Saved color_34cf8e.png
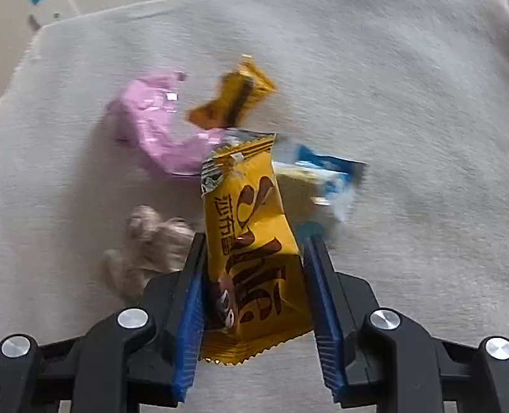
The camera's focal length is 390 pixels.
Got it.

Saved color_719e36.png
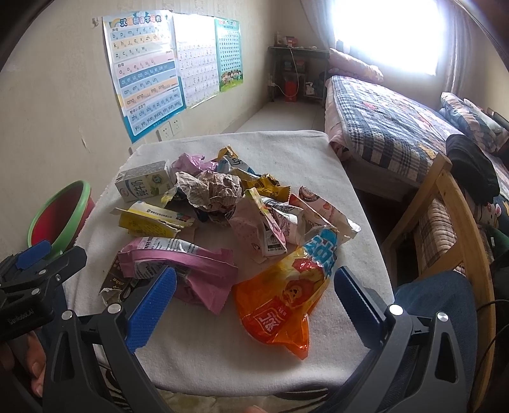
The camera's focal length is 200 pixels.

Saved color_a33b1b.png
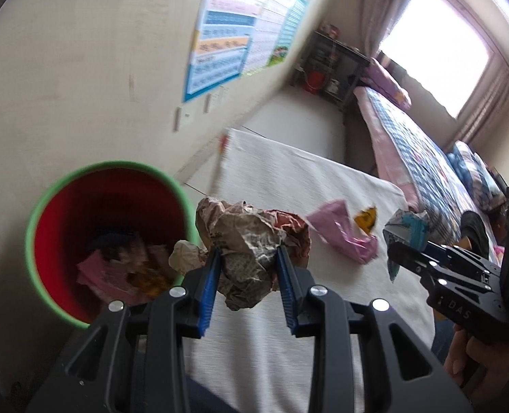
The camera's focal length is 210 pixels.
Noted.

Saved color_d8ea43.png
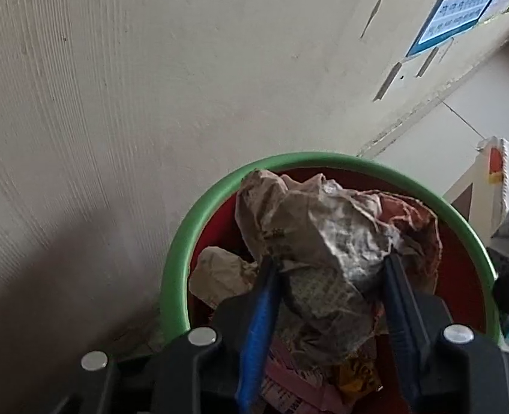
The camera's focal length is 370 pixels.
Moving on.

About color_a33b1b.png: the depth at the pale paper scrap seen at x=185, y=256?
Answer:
That's 5.7 inches.
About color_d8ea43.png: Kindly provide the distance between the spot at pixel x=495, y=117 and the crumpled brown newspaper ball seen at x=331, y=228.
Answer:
Looks like 57.3 inches.
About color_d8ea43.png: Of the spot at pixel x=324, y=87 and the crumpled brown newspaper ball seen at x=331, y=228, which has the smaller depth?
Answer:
Going with the crumpled brown newspaper ball seen at x=331, y=228.
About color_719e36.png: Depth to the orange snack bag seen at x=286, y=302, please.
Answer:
Roughly 6.9 inches from the viewpoint.
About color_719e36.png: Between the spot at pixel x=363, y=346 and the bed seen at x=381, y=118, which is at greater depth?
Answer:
the bed seen at x=381, y=118
